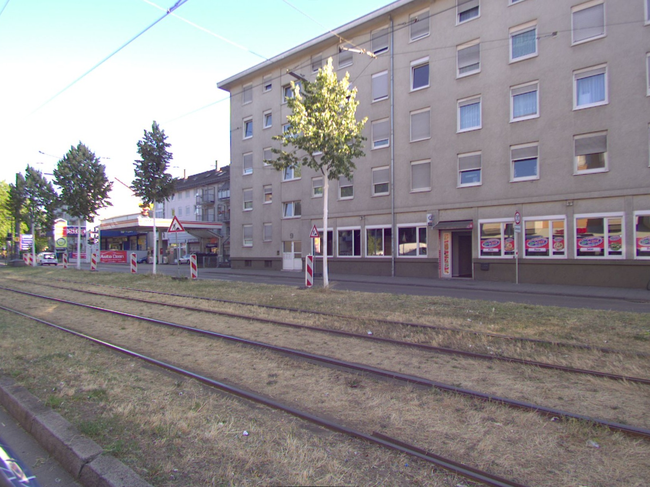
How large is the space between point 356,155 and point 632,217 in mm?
11982

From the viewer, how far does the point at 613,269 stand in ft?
54.4

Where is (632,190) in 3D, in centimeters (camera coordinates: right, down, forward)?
(1200, -202, 1612)

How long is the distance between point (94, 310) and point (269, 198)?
2079 centimetres

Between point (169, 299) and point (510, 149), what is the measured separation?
16.1m

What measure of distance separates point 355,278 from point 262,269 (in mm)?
9871

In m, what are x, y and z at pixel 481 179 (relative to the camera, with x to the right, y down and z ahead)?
(9.07, -3.61, 23.76)

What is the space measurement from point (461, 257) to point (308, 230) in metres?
9.72

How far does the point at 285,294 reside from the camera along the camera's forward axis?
42.4ft

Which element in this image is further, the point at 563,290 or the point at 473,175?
the point at 473,175

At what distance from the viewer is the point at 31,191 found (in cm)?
3088

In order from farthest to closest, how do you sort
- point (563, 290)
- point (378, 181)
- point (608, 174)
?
1. point (378, 181)
2. point (608, 174)
3. point (563, 290)

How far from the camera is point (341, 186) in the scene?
82.9ft

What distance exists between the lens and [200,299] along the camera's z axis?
12.1 meters

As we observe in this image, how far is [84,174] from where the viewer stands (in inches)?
1001

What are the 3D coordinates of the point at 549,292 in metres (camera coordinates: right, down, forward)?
(8.27, 1.77, 15.14)

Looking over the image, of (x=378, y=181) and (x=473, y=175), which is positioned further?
(x=378, y=181)

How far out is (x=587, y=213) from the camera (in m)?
17.2

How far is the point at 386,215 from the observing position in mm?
23187

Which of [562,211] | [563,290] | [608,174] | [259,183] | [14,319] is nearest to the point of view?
[14,319]

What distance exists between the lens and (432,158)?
2143 centimetres

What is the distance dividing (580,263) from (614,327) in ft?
38.6

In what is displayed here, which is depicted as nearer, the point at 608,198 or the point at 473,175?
the point at 608,198
